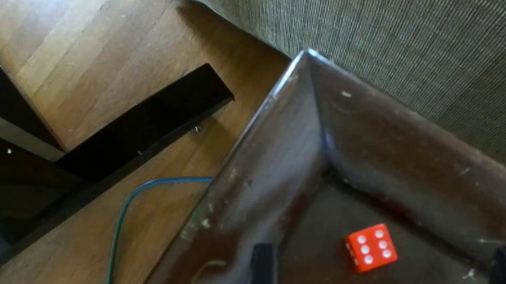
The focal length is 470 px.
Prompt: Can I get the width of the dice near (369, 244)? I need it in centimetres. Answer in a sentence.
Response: The dice near (369, 244) measures 1.6 centimetres across.

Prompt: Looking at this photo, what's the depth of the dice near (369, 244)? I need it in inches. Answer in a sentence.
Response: From where the picture was taken, the dice near (369, 244) is about 7.3 inches away.

